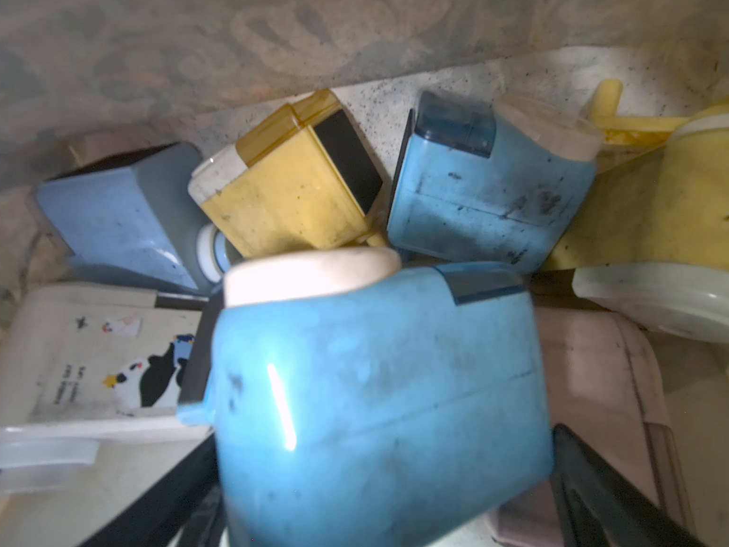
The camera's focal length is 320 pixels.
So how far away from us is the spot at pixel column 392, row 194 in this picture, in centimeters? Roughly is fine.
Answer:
approx. 14 cm
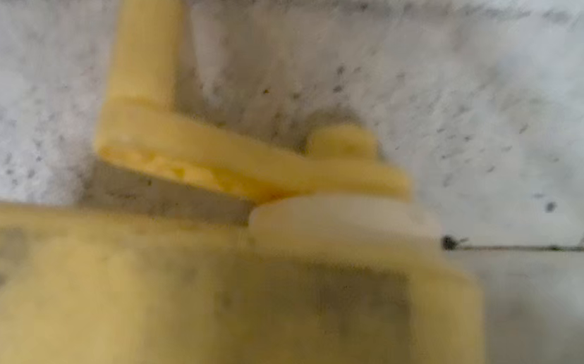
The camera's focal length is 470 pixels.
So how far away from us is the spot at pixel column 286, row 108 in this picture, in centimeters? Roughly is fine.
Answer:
approx. 10 cm
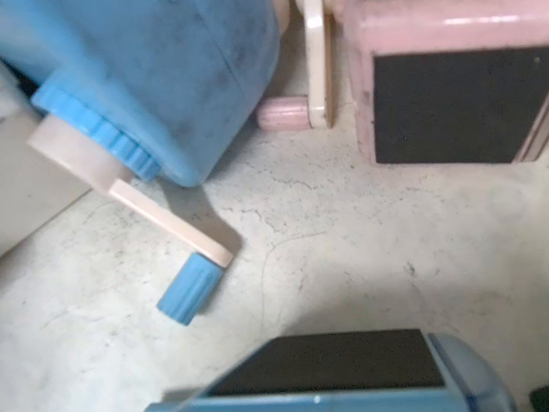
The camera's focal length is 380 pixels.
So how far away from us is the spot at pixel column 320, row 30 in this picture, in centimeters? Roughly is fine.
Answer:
approx. 13 cm
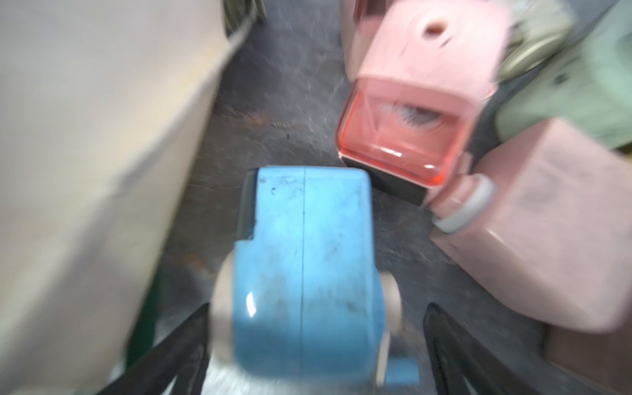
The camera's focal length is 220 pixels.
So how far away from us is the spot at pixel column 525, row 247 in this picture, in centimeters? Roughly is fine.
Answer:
approx. 9 cm
